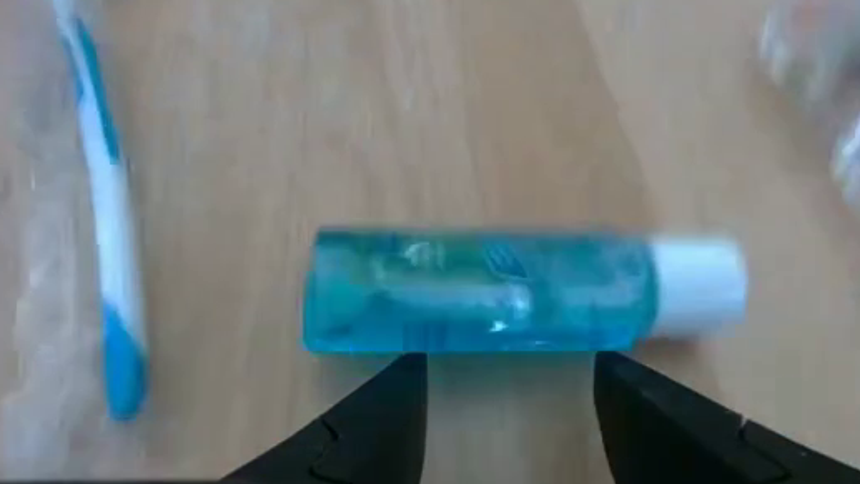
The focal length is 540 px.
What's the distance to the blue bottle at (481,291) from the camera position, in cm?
10.4 cm
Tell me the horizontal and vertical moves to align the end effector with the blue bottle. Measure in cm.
0.6 cm left, 1.7 cm up
